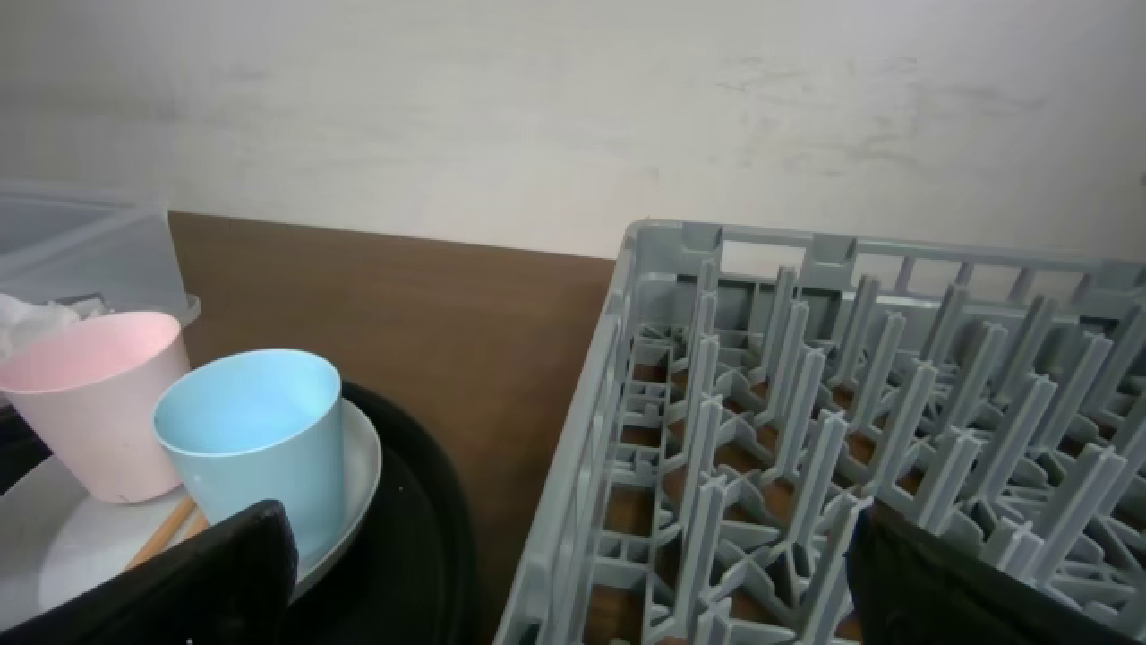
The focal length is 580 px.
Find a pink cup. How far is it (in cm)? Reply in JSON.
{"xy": [90, 402], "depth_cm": 26.7}
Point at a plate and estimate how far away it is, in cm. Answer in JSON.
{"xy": [74, 536], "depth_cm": 29.4}
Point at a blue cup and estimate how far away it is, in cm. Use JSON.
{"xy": [248, 414], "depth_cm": 28.9}
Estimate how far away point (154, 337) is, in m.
0.316
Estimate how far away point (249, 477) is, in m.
0.233
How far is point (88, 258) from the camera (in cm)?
40.1
